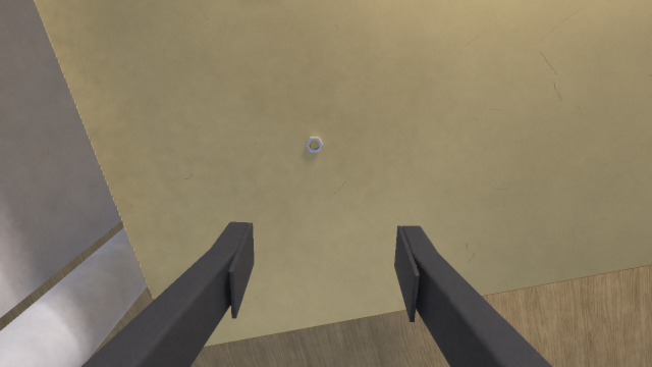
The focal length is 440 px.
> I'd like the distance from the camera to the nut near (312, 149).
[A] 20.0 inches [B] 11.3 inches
B
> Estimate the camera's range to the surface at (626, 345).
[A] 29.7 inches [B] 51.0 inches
B
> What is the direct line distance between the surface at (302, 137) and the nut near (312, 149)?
0.4 inches.
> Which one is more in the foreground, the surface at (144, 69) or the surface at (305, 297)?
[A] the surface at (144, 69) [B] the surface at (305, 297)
A
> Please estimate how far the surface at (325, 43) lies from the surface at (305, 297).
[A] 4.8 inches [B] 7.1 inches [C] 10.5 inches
B
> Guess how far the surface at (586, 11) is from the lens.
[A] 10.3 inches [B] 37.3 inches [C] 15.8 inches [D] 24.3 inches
A
